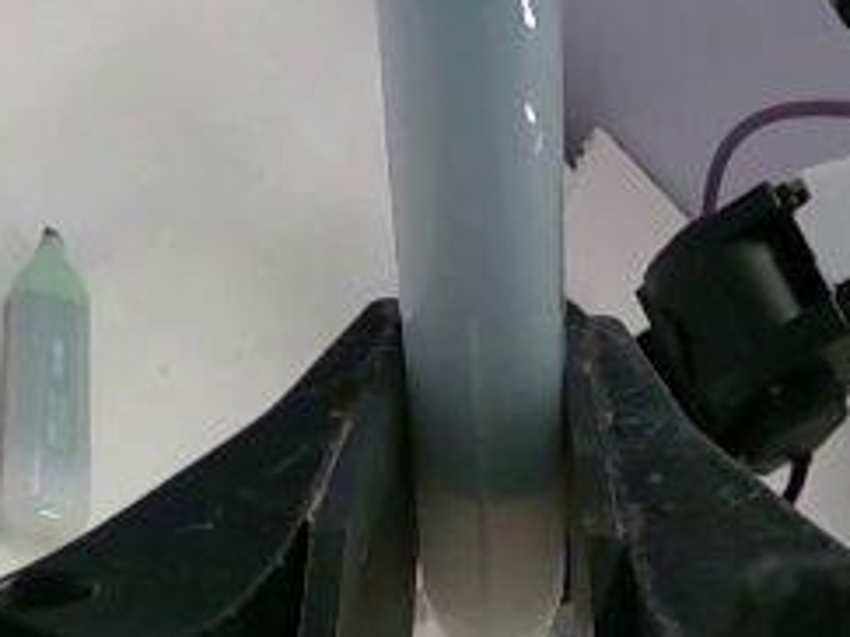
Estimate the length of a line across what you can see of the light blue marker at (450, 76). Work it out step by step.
Actual size ≈ 1.4 cm
Opposite edges: (385, 78), (560, 75)
Size in pixels = sqrt((560 - 385)^2 + (78 - 75)^2) = 175 px
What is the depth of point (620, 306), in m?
0.70
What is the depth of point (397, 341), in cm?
12.7
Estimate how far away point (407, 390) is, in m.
0.12
